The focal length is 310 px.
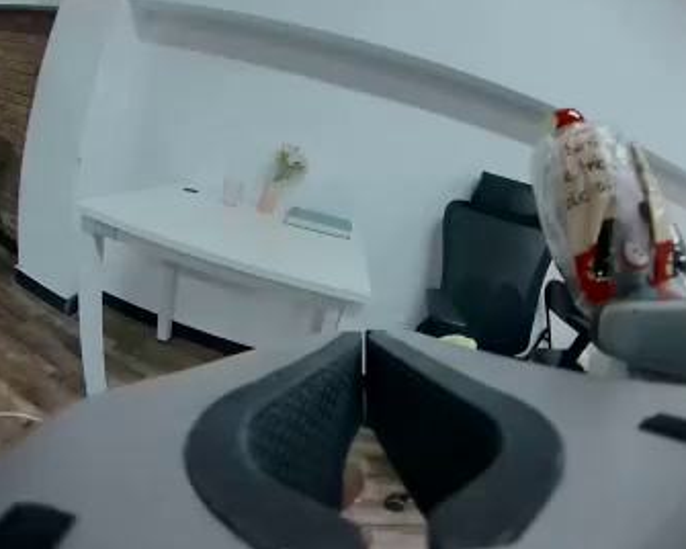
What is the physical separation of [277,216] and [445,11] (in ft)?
3.36

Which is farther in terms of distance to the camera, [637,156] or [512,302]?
[512,302]

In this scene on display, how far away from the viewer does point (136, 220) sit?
2.325 feet

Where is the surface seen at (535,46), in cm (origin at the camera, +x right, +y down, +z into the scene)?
(76.0, -82.7, 83.5)

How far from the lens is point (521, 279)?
1.19 m

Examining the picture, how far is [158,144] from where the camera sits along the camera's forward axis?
1.19 m

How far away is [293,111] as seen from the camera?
111.0 cm

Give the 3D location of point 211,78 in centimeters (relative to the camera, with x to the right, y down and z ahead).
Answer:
(-57.7, -79.0, 106.8)

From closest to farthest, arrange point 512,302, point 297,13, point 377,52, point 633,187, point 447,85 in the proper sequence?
point 633,187 → point 297,13 → point 377,52 → point 447,85 → point 512,302

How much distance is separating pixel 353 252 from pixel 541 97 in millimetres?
940

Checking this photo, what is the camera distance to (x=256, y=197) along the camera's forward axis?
1253 mm

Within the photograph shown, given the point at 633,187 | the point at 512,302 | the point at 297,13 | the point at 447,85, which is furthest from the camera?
the point at 512,302

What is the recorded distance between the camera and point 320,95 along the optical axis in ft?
3.54

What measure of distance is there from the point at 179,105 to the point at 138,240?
0.80 meters

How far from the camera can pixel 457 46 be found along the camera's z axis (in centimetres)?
85.7

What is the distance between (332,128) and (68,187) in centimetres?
120.3

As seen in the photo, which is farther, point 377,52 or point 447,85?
point 447,85

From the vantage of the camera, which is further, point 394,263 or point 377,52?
point 394,263

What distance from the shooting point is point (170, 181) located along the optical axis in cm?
124.6

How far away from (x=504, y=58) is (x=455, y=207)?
0.62m

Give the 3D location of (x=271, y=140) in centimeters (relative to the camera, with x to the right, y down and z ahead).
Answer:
(-30.2, -53.4, 115.9)

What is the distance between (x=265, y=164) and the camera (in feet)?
3.93

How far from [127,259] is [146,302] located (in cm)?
22.6
